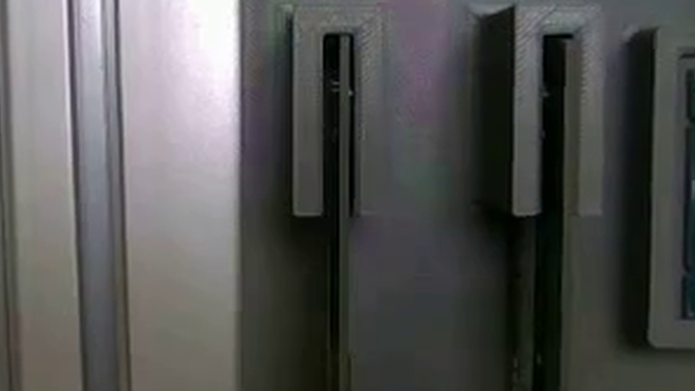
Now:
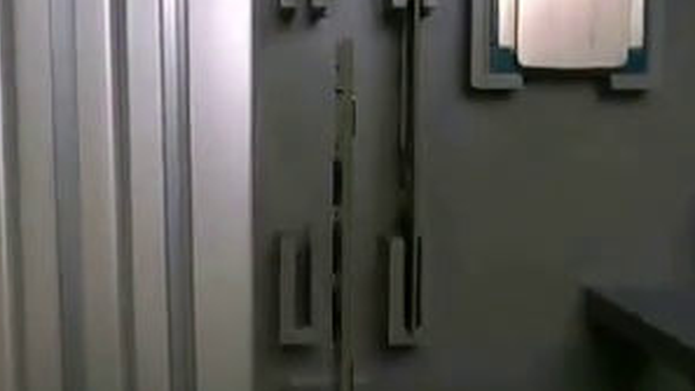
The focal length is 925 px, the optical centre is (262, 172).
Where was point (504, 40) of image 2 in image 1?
out of view
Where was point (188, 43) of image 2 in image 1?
[125, 243]
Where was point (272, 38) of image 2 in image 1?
[277, 241]
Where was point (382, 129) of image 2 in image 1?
out of view
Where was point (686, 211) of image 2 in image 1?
out of view
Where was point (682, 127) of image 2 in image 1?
out of view
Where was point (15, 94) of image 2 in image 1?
out of view
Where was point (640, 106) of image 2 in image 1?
out of view
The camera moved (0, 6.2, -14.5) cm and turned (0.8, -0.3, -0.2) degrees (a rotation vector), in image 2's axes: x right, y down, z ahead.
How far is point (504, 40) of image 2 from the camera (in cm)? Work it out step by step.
In image 1: out of view, so can't triangulate
Depth ≈ 30.7 cm
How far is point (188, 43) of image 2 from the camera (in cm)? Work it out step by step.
In image 1: (125, 243)
Lens distortion: small
With the camera's turn undone = (125, 243) rotated by (-0.8, 0.3, 0.2) degrees = (130, 255)
Shift in y = 255 - 43 = 212 px
Pixels from centre = 255 - 172 = 83 px
Depth = (focal length × move down - pixels from centre × move ahead) / shift = (925 × 6.2 - 83 × (-14.5)) / 212 = (5735 - (-1203.5)) / 212 = 6938.5 / 212 = 32.7 cm
